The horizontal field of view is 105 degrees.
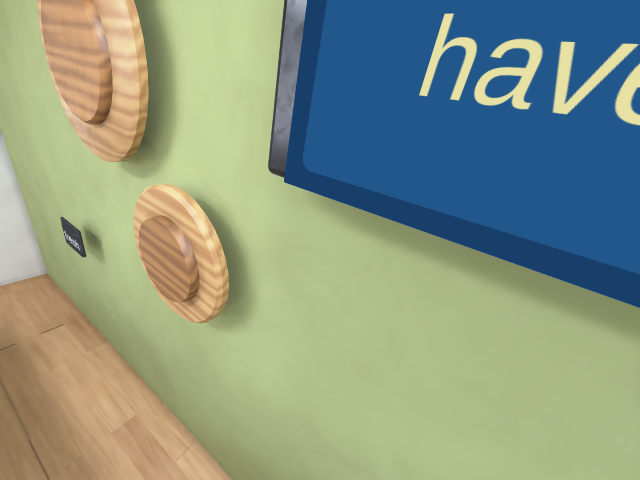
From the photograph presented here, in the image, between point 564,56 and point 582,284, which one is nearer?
point 564,56

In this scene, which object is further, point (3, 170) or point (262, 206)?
point (3, 170)

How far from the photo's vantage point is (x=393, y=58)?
1.112 ft

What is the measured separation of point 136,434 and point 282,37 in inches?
89.47

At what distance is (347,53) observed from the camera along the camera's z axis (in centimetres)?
36.8

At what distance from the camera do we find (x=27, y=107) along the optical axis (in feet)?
5.224

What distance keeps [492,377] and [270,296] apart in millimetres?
631

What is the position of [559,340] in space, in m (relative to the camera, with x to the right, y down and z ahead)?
(0.437, 0.183, 0.451)

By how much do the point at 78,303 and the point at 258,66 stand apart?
2.896m

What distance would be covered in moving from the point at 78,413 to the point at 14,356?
801 millimetres

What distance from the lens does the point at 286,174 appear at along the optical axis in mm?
486

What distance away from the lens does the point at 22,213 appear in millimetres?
2367

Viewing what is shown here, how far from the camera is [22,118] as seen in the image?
1705mm

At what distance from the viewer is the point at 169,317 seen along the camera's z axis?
4.347 ft

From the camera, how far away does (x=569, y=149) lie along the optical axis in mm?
275

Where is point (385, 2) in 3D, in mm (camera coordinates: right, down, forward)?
(86, -313, 326)

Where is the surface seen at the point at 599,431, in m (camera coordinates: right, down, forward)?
(0.516, 0.354, 0.457)

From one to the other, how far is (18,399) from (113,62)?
2278mm

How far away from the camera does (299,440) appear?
99.0 cm

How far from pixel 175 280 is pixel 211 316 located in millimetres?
180

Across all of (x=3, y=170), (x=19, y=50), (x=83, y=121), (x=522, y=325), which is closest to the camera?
(x=522, y=325)

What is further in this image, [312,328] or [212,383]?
[212,383]

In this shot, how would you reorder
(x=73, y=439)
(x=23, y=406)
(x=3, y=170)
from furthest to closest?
1. (x=3, y=170)
2. (x=23, y=406)
3. (x=73, y=439)
